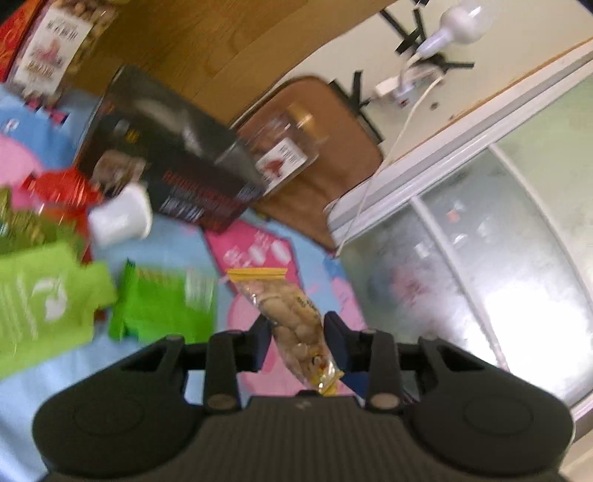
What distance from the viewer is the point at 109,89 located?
0.15 metres

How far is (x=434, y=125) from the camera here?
59.9 centimetres

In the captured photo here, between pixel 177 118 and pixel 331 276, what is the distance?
407 mm

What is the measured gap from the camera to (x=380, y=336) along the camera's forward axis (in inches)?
3.90

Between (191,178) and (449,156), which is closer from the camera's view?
(191,178)

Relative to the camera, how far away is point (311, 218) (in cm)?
62.7

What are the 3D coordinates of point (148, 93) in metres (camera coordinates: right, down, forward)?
(-0.148, -0.155, 0.201)

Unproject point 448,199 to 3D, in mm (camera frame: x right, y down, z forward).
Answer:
(353, -136, 601)

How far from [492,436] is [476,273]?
0.60 m

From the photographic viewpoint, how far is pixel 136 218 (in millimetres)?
180

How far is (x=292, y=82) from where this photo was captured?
15.65 inches

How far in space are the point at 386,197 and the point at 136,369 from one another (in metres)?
0.69

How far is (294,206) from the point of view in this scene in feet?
1.92

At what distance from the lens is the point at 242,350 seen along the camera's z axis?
0.324ft

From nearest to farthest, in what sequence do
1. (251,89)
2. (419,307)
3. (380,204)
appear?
1. (251,89)
2. (419,307)
3. (380,204)

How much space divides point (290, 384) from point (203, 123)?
0.986ft

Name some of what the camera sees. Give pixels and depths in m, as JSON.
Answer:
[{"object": "long black cardboard box", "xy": [174, 159], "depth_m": 0.206}, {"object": "pink-and-blue cartoon play mat", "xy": [256, 256], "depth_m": 0.358}, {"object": "bright green foil snack bags", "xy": [163, 304], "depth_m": 0.180}]

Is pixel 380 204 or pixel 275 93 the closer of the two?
pixel 275 93
